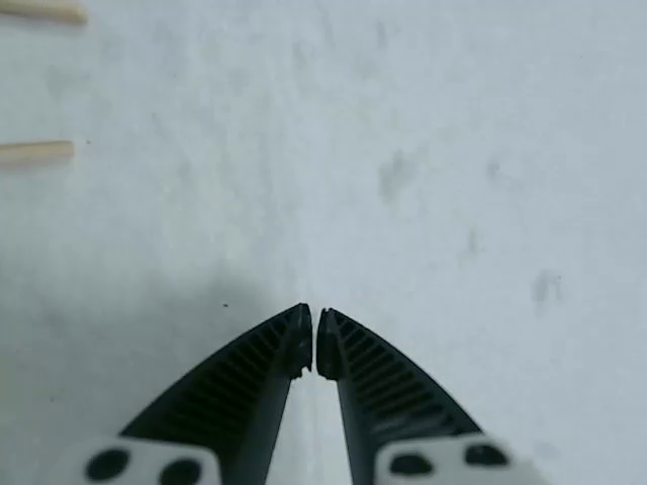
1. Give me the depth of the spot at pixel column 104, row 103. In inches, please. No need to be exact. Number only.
6
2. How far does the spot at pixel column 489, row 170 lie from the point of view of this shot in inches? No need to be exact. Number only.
8
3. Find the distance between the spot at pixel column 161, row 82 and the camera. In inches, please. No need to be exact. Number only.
6
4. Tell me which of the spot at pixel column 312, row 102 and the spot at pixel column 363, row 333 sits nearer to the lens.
spot at pixel column 363, row 333
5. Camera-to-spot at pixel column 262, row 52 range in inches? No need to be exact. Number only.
7
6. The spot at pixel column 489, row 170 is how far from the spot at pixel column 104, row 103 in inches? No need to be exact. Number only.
6
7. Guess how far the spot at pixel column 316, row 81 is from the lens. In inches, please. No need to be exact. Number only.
7
